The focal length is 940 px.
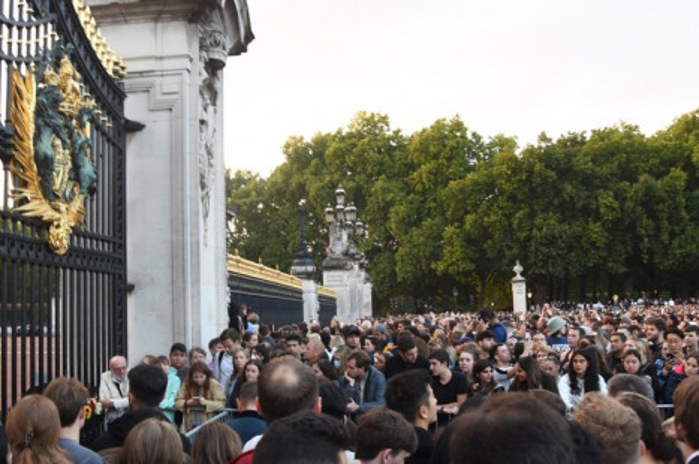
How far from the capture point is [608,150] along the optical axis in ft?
195

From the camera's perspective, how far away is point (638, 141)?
6020 cm

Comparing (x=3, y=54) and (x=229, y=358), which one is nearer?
(x=3, y=54)

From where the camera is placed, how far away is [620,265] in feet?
187

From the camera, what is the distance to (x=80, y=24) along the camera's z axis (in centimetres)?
818

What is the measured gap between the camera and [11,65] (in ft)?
22.6

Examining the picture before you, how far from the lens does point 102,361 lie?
8.74 meters

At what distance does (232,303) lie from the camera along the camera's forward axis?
14.7 metres

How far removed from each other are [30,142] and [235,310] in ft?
24.2

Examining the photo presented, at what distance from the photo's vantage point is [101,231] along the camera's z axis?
8.87m

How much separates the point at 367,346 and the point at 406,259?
150ft

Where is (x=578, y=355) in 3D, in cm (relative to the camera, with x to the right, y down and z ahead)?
(217, 117, 902)

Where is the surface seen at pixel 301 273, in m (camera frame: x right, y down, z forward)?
(-1.47, 1.26, 28.78)

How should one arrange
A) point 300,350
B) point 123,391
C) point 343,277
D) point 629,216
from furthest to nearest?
point 629,216
point 343,277
point 300,350
point 123,391

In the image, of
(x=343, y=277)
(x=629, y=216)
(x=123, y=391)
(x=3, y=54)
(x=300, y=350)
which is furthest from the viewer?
(x=629, y=216)

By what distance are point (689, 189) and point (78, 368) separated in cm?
5659

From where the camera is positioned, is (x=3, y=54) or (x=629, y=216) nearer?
(x=3, y=54)

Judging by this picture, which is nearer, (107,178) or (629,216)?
(107,178)

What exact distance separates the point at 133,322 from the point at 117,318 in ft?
1.73

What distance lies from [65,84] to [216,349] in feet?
11.1

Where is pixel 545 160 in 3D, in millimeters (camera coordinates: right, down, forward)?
(11997, -4360, 58179)

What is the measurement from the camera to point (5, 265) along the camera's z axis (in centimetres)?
666

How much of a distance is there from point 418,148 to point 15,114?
5506 centimetres
